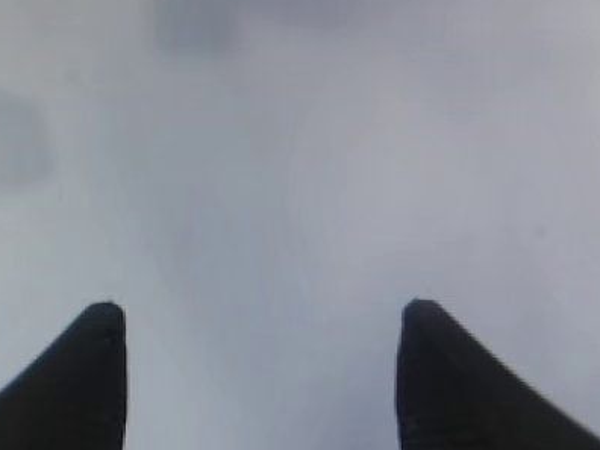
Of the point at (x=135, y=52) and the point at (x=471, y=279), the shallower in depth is the point at (x=135, y=52).
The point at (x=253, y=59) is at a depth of 22.8 cm.
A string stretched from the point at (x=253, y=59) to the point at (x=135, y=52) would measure 3.6 cm.
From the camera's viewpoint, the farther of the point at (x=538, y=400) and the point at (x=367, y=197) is the point at (x=367, y=197).
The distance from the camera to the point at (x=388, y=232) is 25.1 cm.
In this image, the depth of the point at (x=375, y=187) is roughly 24.7 cm.
